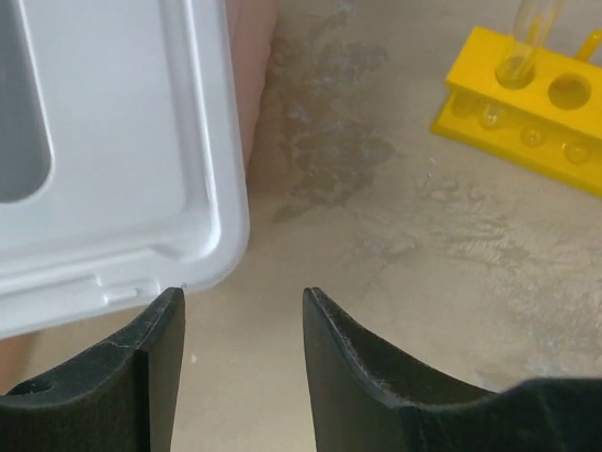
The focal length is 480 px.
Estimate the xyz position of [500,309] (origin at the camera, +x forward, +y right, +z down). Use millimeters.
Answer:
(371, 148, 63)

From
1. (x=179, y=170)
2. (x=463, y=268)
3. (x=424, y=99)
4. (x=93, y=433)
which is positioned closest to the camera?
(x=93, y=433)

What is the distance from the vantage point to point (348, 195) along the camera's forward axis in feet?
1.33

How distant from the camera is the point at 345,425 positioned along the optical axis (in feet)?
0.28

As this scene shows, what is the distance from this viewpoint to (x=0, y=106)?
18.1 centimetres

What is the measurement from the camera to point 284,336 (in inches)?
15.67

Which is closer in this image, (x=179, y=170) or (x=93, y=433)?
(x=93, y=433)

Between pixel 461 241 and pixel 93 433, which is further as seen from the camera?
pixel 461 241

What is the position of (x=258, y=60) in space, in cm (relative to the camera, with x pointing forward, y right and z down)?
(37.9, -3.5, -12.9)

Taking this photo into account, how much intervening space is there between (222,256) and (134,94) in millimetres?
85

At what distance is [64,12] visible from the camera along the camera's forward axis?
0.19 metres

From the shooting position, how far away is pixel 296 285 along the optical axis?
40.3 cm

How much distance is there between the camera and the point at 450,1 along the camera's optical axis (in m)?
0.41

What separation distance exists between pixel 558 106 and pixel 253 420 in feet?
1.03

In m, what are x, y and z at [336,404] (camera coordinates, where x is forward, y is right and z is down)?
(0.094, 0.007, 0.035)

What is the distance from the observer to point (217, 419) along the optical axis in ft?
1.30

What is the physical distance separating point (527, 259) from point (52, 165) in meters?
0.33

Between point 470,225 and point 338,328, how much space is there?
0.996ft

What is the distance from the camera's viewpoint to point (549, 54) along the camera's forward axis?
0.992 feet

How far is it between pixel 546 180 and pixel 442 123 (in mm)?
87

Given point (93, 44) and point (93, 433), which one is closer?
point (93, 433)

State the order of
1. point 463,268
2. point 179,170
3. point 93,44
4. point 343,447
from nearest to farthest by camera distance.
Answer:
point 343,447 < point 93,44 < point 179,170 < point 463,268

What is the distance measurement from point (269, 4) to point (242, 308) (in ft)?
0.83
